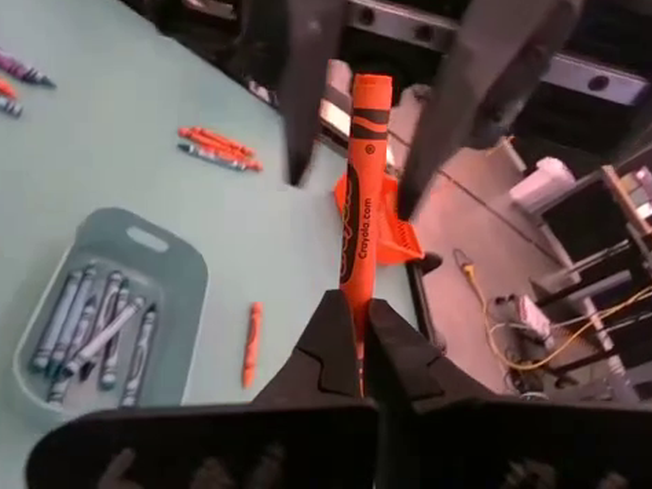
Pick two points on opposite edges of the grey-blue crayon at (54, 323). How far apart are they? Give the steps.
Real size ≈ 7.9 cm
Opposite edges: (36, 370), (76, 271)
Apparent size = √((76 - 36)² + (370 - 271)²) = 107 px
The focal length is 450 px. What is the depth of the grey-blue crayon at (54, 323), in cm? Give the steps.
Distance from the camera = focal length × real size / apparent size = 450 × 7.9 / 107 = 33.2 cm
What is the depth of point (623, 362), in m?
2.67
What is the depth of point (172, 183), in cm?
47.0
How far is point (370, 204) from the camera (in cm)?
10.0
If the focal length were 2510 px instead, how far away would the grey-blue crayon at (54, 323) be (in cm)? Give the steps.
Distance from the camera = focal length × real size / apparent size = 2510 × 7.9 / 107 = 185.3 cm
